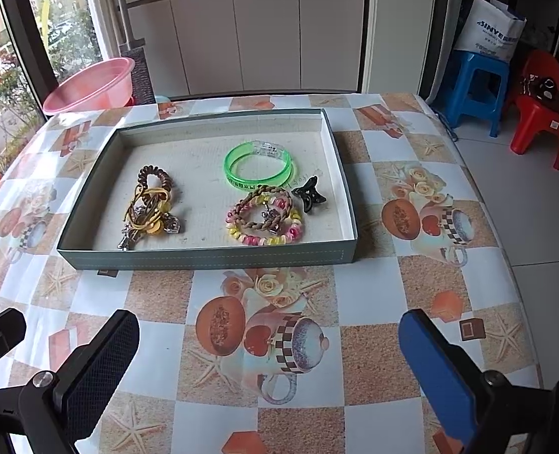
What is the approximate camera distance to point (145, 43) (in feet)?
3.958

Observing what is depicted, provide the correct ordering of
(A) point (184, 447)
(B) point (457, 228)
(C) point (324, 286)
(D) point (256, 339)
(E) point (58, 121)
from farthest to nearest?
(E) point (58, 121), (B) point (457, 228), (C) point (324, 286), (D) point (256, 339), (A) point (184, 447)

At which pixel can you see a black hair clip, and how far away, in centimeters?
(310, 195), 30.7 centimeters

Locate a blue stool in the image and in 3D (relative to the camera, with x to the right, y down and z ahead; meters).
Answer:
[474, 84], at (1.039, -0.748, 1.261)

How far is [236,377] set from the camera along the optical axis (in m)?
0.217

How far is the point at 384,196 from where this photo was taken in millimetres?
326

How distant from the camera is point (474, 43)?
3.420 feet

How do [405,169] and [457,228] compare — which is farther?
[405,169]

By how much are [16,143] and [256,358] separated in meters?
1.250

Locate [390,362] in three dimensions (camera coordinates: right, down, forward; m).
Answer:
(0.089, 0.108, 0.218)

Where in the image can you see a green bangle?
(259,165)

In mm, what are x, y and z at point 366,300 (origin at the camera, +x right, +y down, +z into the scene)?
(75, 63, 254)

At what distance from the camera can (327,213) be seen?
1.027ft

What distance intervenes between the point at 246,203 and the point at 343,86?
137.6 cm

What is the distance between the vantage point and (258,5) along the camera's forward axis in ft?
3.633

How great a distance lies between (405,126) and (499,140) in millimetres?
1453

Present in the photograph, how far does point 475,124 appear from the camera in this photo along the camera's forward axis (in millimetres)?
1445

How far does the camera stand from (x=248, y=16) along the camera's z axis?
45.27 inches

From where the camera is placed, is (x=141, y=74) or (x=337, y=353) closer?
(x=337, y=353)

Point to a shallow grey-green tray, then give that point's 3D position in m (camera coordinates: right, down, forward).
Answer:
(206, 258), at (-0.063, 0.027, 0.261)

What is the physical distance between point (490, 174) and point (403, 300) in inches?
52.03
